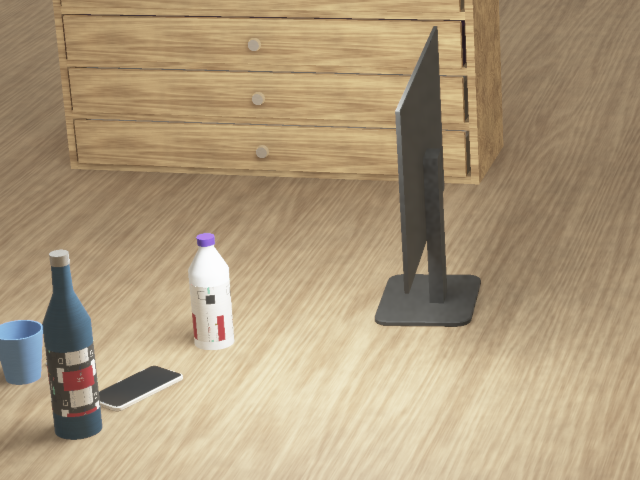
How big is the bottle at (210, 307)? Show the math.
Real size ≈ 20.1 cm
Opposite edges: (205, 234), (214, 349)
Size in the image = √((214 - 205)² + (349 - 234)²) = 115 px
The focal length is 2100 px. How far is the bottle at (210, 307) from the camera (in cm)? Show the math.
Depth = focal length · real size / size in the image = 2100 · 20.1 / 115 = 367.0 cm
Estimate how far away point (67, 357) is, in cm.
325.8
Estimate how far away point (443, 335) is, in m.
3.602
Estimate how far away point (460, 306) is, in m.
3.691
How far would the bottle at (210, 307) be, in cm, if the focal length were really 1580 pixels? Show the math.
Depth = focal length · real size / size in the image = 1580 · 20.1 / 115 = 276.2 cm
